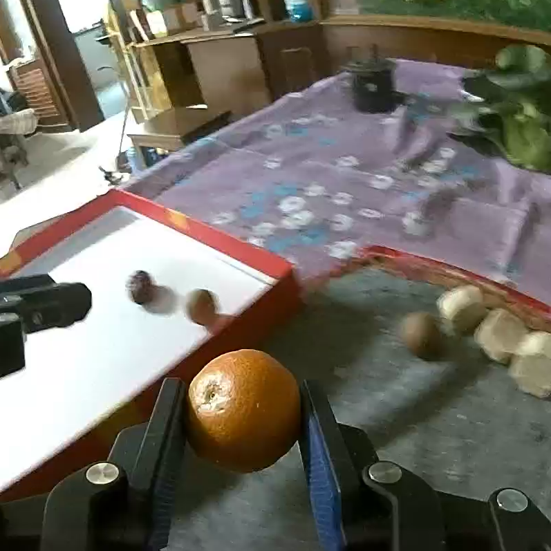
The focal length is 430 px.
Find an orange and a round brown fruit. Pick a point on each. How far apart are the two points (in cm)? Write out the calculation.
Orange: at (243, 399), depth ≈ 10.5 cm
Round brown fruit: at (420, 331), depth ≈ 21.1 cm
Offset in the image plane ≈ 9.7 cm
Depth offset = 21.1 − 10.5 = 10.6 cm
Distance = √(offset in the image plane² + depth offset²) = √(9.7² + 10.6²) = 14.4 cm
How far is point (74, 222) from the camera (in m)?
0.416
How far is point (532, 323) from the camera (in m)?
0.203
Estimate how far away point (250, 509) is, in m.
0.177
